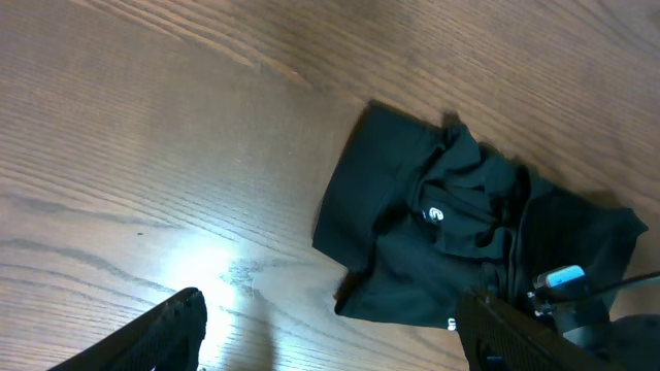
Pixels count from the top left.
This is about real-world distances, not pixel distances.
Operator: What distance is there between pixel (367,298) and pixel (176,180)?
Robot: 238 mm
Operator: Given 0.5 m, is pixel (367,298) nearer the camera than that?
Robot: yes
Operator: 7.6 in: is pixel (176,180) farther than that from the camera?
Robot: yes
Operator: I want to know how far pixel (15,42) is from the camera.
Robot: 306 mm
